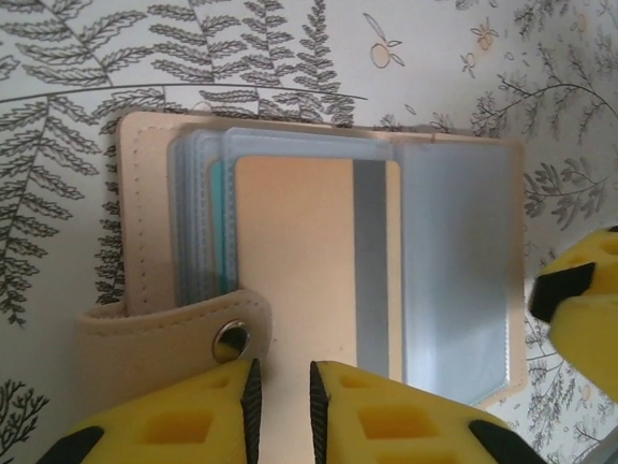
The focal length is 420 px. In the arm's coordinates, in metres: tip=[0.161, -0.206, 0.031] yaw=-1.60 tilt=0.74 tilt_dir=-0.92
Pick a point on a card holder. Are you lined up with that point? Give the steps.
Card holder: at (457, 270)
Spot straight below the gripper: (262, 367)
Error right in the image ≈ 0.085 m
Error up in the image ≈ 0.016 m
Image right, in the arm's axes = (cos(yaw), sin(yaw)) = (cos(-1.60), sin(-1.60)) = (-0.029, -1.000)
Image up, in the arm's axes = (-sin(yaw), cos(yaw)) = (1.000, -0.029)
Move = error right × image right + error up × image up = 0.085 × (-0.029, -1.000) + 0.016 × (1.000, -0.029) = (0.014, -0.085) m
Goal = tip + move = (0.161, -0.206) + (0.014, -0.085) = (0.175, -0.291) m
Distance to move = √(0.014² + (-0.085)²) = 0.086 m
Lined up (within 0.02 m)? 0.086 ≥ 0.02, so no
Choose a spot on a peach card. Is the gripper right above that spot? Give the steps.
Peach card: at (296, 259)
Spot straight below the gripper: (262, 367)
Error right in the image ≈ 0.009 m
Error up in the image ≈ 0.026 m
Image right, in the arm's axes = (cos(yaw), sin(yaw)) = (cos(-1.60), sin(-1.60)) = (-0.029, -1.000)
Image up, in the arm's axes = (-sin(yaw), cos(yaw)) = (1.000, -0.029)
Move = error right × image right + error up × image up = 0.009 × (-0.029, -1.000) + 0.026 × (1.000, -0.029) = (0.026, -0.010) m
Goal = tip + move = (0.161, -0.206) + (0.026, -0.010) = (0.187, -0.216) m
Distance to move = √(0.026² + (-0.010)²) = 0.028 m
Lined up (within 0.02 m)? 0.028 ≥ 0.02, so no
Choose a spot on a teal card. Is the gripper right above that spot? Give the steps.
Teal card: at (219, 227)
Spot straight below the gripper: (262, 367)
Error right in the image ≈ -0.011 m
Error up in the image ≈ 0.035 m
Image right, in the arm's axes = (cos(yaw), sin(yaw)) = (cos(-1.60), sin(-1.60)) = (-0.029, -1.000)
Image up, in the arm's axes = (-sin(yaw), cos(yaw)) = (1.000, -0.029)
Move = error right × image right + error up × image up = -0.011 × (-0.029, -1.000) + 0.035 × (1.000, -0.029) = (0.035, 0.010) m
Goal = tip + move = (0.161, -0.206) + (0.035, 0.010) = (0.196, -0.196) m
Distance to move = √(0.035² + 0.010²) = 0.036 m
Lined up (within 0.02 m)? 0.036 ≥ 0.02, so no
